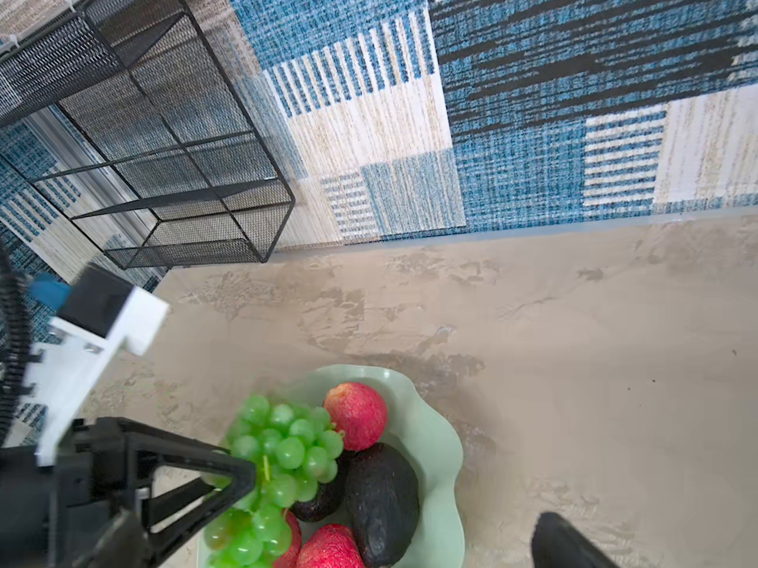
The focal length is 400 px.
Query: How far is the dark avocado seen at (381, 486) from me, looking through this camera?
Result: It's about 314 mm away.
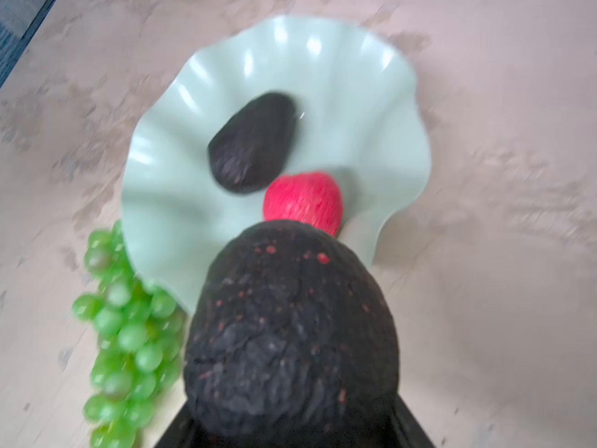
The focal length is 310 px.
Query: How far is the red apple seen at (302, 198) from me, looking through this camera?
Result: It's about 210 mm away.
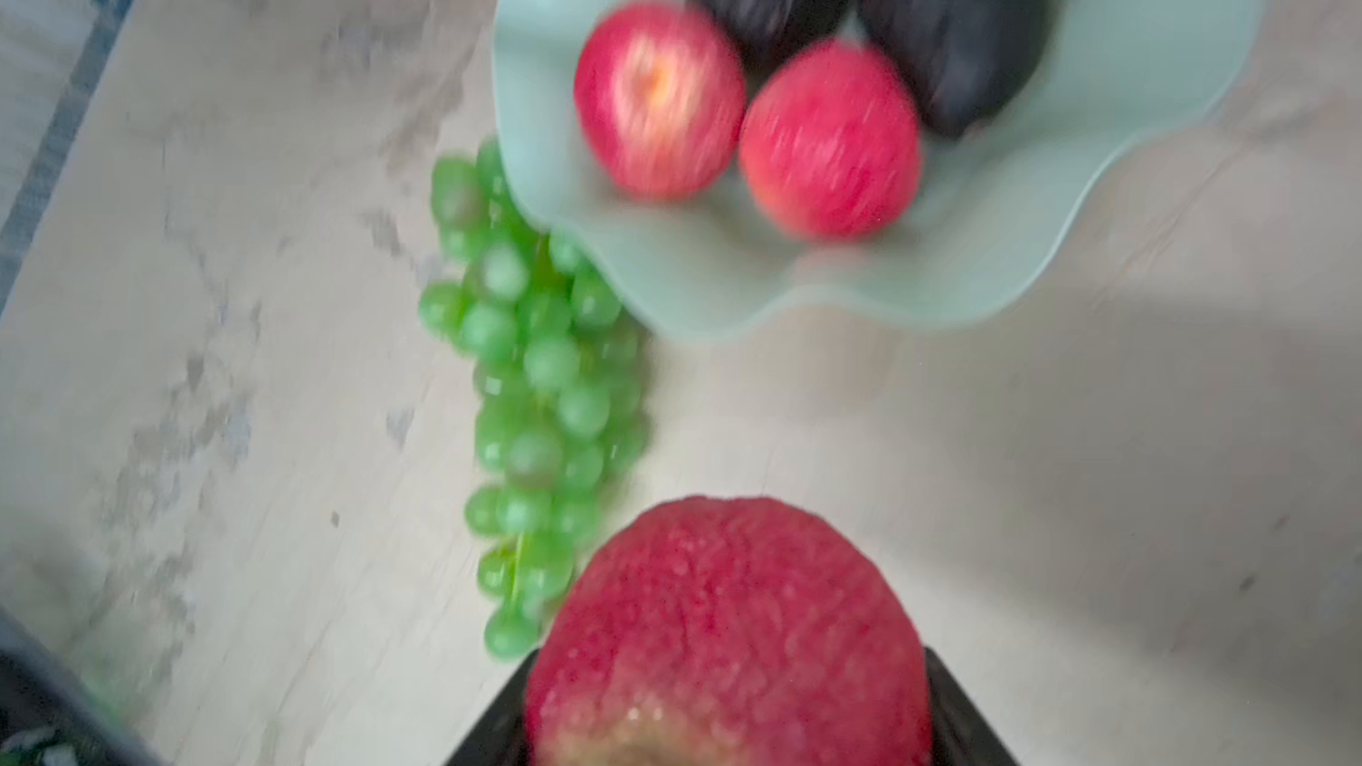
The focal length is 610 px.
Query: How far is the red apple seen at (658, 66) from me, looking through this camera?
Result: It's about 184 mm away.
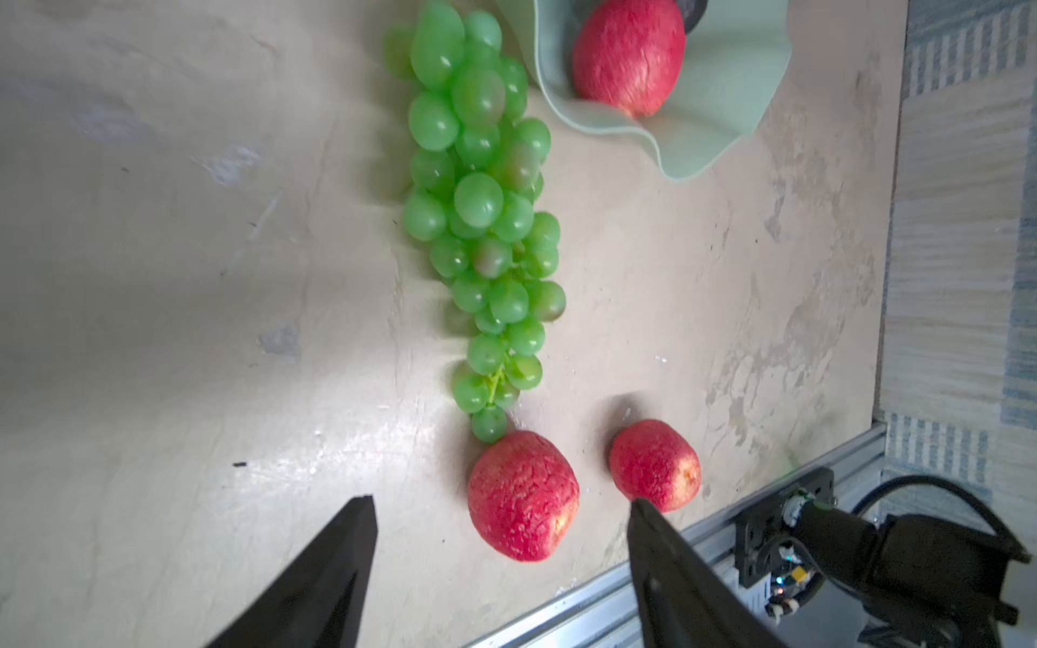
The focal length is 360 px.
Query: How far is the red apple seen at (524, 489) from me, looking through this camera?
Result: It's about 168 mm away.
